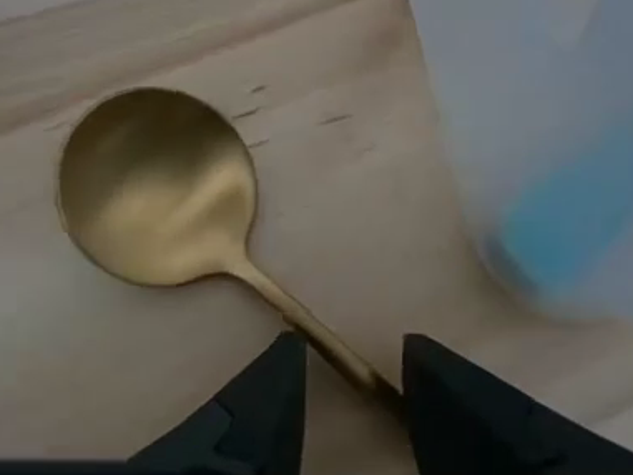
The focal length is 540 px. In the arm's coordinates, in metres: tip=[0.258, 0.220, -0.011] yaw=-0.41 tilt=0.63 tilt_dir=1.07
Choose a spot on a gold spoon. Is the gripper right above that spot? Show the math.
Gold spoon: pixel (158, 183)
Going straight down, the gripper lands at: (362, 364)
Offset right in the image ~ -0.041 m
Offset up in the image ~ 0.034 m
Image right, in the arm's axes = (cos(yaw), sin(yaw)) = (cos(-0.41), sin(-0.41)) = (0.917, -0.399)
Image up, in the arm's axes = (-sin(yaw), cos(yaw)) = (0.399, 0.917)
Move = offset right * image right + offset up * image up = -0.041 * (0.917, -0.399) + 0.034 * (0.399, 0.917) = (-0.024, 0.048) m
Goal = tip + move = (0.258, 0.220) + (-0.024, 0.048) = (0.234, 0.268) m
Distance to move = sqrt((-0.024)**2 + 0.048**2) = 0.054 m
Lined up (within 0.02 m)? 0.054 >= 0.02, so no
